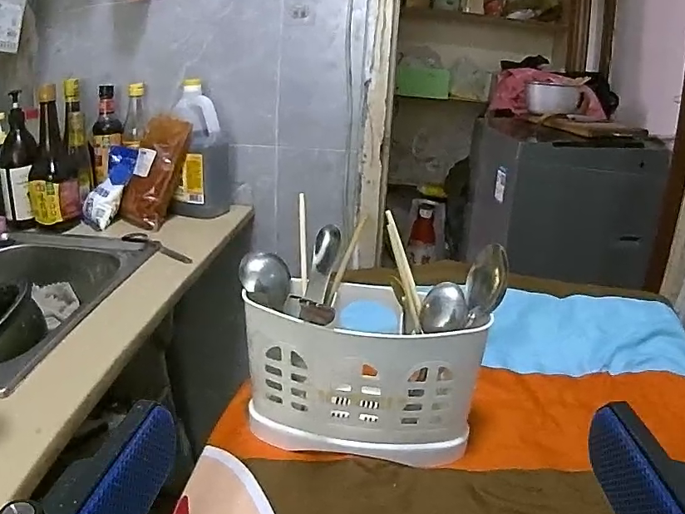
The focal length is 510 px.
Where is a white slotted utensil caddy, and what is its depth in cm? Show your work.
Location: (325, 386)
Edges: (250, 374), (472, 393)
Span in pixels = sqrt((472 - 250)^2 + (393 - 374)^2) = 223 px
Physical span ≈ 17.5 cm
Distance = focal length * physical span / span in pixels = 510 * 17.5 / 223 = 40.0 cm
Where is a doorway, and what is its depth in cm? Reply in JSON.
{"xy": [583, 29], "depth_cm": 188.6}
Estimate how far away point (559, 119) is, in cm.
145.2
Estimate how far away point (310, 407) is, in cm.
38.1
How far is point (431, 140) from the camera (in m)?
2.12
